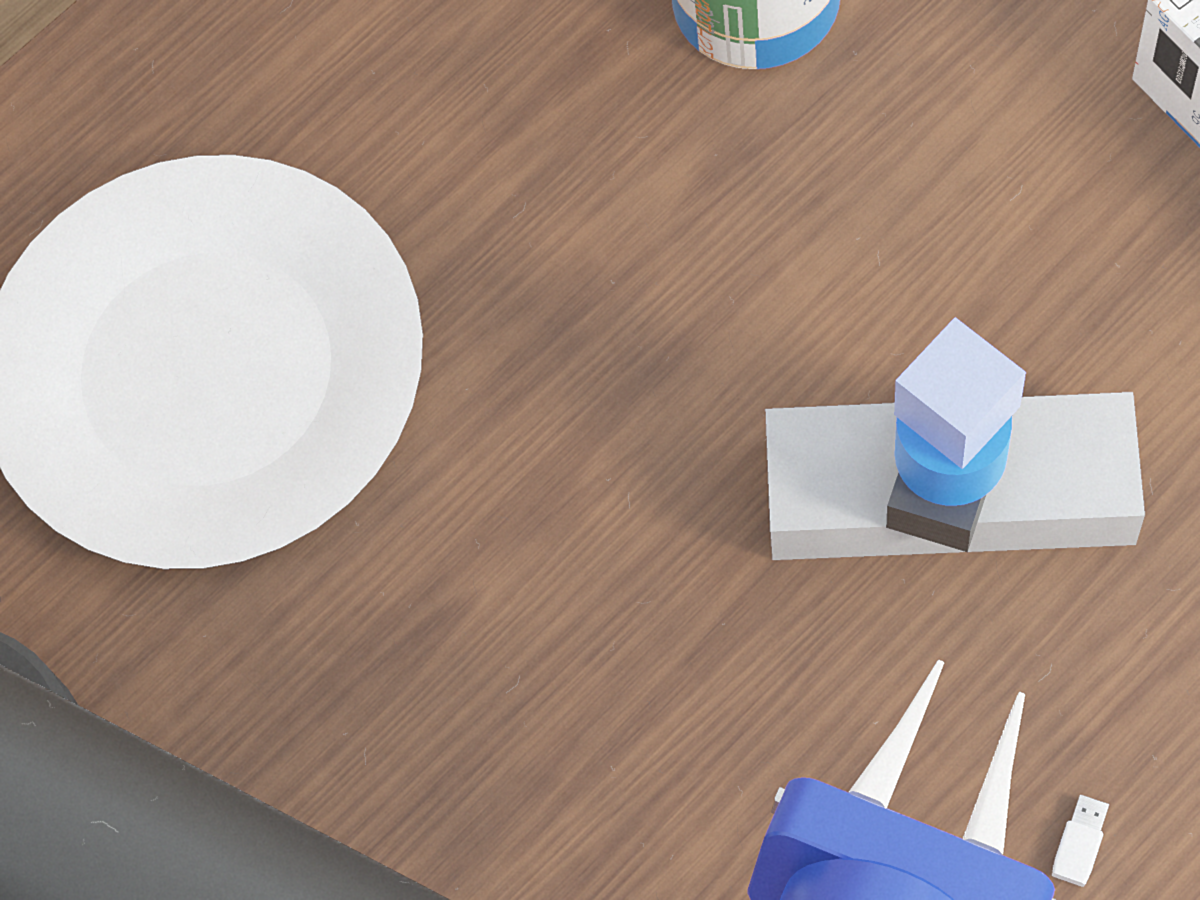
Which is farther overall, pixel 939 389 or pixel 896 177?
pixel 896 177

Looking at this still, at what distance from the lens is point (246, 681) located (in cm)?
115.3

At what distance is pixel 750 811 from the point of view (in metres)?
1.114

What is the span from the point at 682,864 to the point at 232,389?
11.40 inches

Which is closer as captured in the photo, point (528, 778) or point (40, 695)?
point (40, 695)

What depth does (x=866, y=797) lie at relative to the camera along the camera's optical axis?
941 millimetres

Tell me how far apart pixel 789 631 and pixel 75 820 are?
0.374 metres

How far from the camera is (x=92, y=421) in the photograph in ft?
3.930

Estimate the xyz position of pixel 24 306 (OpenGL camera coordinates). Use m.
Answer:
(-0.255, 0.064, -1.210)

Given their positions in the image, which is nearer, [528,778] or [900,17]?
[528,778]

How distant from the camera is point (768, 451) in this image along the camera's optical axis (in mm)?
1133

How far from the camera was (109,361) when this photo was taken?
1.208 metres

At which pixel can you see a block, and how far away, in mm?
(1030, 506), 1115 mm

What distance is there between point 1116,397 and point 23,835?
499mm

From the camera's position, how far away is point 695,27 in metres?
1.220

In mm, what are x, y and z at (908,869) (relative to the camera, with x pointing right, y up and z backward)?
(103, -141, -915)

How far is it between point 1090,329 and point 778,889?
0.346m

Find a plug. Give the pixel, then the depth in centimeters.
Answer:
(1080, 841), 109.2 centimeters

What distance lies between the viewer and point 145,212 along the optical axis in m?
1.224
